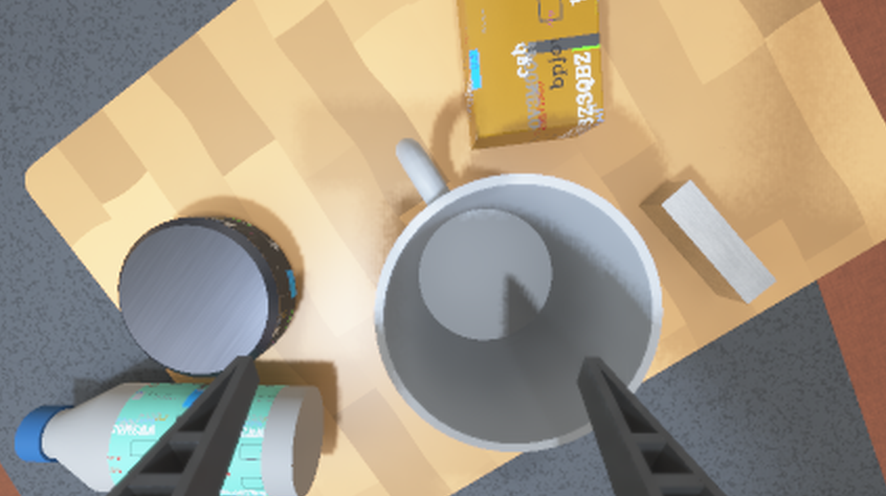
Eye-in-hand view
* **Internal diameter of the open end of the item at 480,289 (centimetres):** 8.7
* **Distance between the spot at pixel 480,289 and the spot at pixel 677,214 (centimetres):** 10.5
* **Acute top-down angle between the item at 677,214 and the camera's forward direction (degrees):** 38
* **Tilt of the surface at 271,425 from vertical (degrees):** 48
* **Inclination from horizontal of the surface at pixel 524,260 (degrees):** 0
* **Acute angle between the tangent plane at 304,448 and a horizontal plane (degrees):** 90
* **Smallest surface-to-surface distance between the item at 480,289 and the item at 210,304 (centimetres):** 6.6
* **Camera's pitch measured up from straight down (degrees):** 5
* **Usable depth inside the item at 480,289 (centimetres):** 9.8
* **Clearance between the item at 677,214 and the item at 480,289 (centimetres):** 5.1
